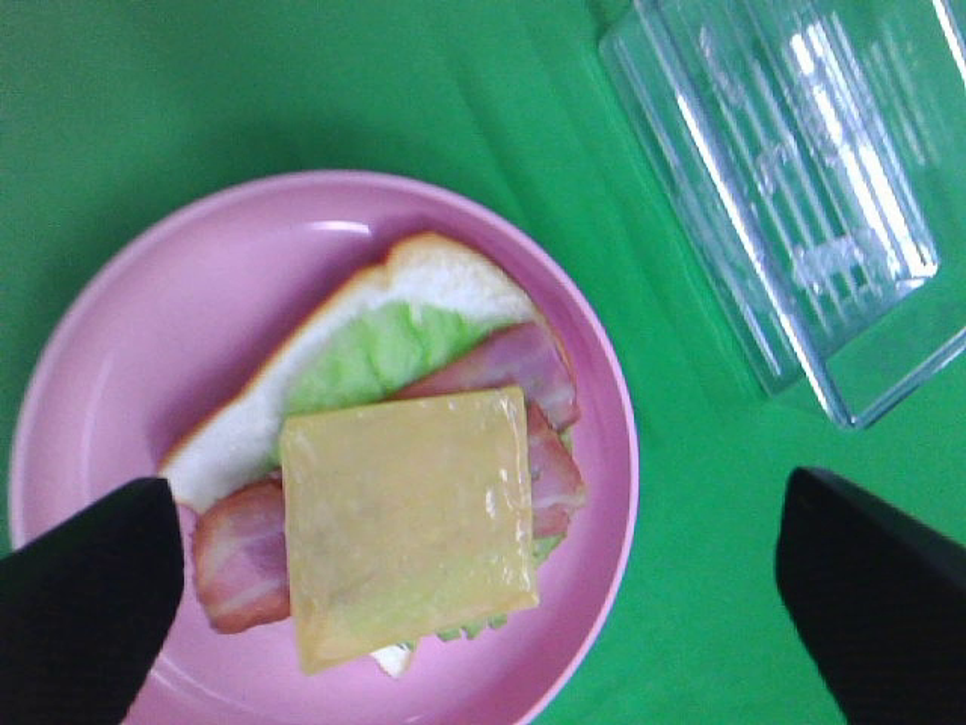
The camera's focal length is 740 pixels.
If you covered the half of the photo that does show the bacon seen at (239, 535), which half would stay visible, left or right? Answer: Right.
Is it false that the bacon is smaller than the cheese in real life? Answer: No.
Suppose the picture is reflected across a vertical line. Would the bacon then sit to the right or left of the cheese? Answer: Right.
Which one is the better candidate to cover up the other by being placed over it, the bacon or the cheese? Answer: The cheese.
